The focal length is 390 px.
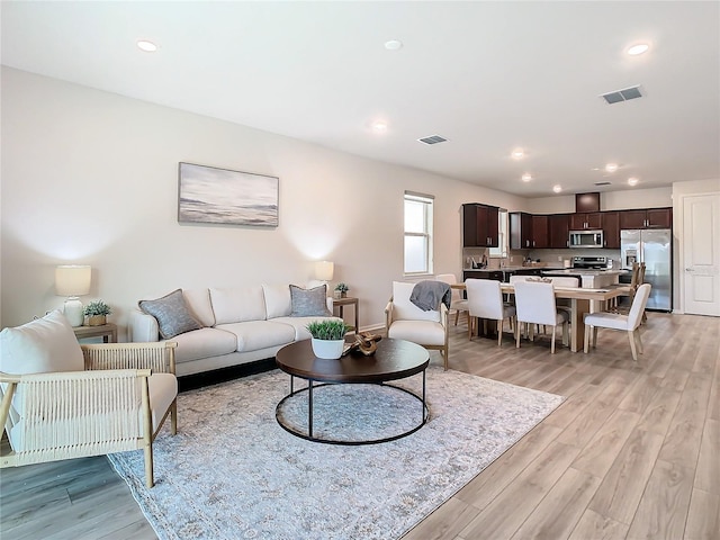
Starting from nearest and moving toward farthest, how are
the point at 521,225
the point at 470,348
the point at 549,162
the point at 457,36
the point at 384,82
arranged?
the point at 457,36
the point at 384,82
the point at 470,348
the point at 549,162
the point at 521,225

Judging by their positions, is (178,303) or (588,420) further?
(178,303)

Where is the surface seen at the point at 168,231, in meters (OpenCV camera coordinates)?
(-2.02, -0.41, 4.10)

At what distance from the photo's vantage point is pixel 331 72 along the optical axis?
3.27m

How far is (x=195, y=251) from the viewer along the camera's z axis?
4293 mm

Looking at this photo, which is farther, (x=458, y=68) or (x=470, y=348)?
(x=470, y=348)

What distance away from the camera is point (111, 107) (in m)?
3.72

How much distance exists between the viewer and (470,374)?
4027mm

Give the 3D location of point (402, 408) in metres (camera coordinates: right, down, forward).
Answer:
(0.34, 1.11, 3.10)

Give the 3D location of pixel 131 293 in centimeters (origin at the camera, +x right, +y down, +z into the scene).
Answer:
(-226, 23, 384)

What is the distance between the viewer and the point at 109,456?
2432mm

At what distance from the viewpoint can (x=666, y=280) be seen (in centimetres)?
806

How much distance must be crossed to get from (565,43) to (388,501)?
3.22 m

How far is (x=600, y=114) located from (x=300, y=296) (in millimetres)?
3863

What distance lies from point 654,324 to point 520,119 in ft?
16.2

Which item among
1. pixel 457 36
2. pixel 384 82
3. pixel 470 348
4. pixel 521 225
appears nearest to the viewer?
pixel 457 36

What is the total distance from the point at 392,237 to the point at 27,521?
5456 mm

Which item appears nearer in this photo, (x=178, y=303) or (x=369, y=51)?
(x=369, y=51)

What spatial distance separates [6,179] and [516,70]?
430 cm

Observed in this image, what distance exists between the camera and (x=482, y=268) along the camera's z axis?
856 cm

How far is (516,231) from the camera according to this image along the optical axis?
31.9ft

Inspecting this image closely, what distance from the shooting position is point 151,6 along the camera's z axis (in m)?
2.41

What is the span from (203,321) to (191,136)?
6.57ft
